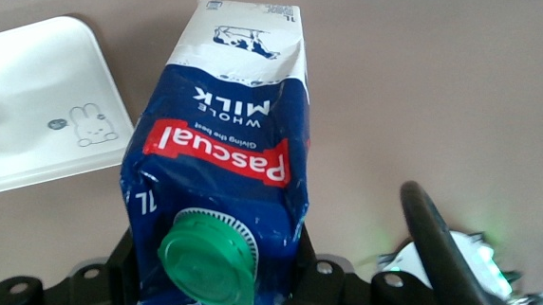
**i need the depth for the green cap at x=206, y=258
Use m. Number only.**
0.107

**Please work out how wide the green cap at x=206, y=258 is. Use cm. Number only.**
3.0

